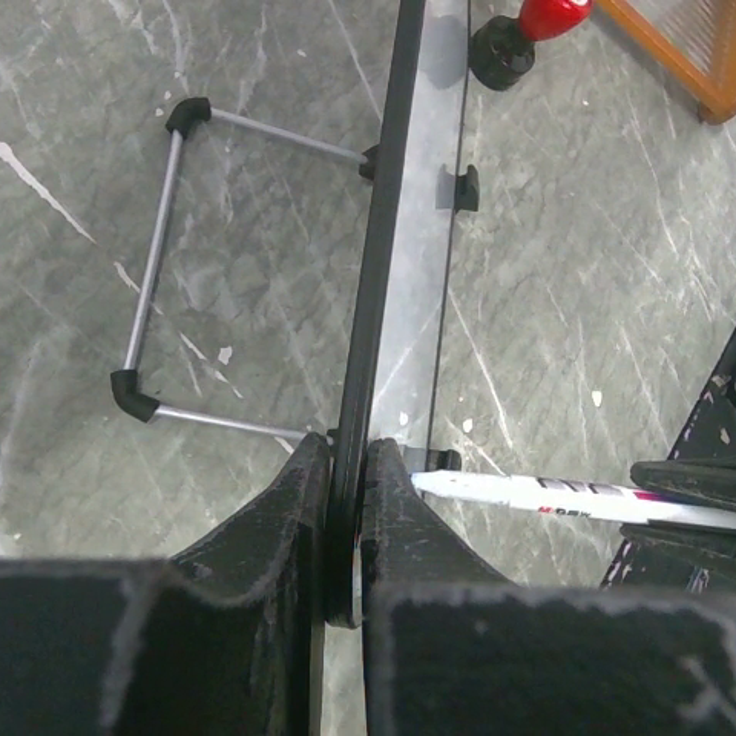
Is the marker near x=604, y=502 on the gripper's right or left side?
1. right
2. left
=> 1. right
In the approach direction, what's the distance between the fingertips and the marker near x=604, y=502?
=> 1.1 centimetres
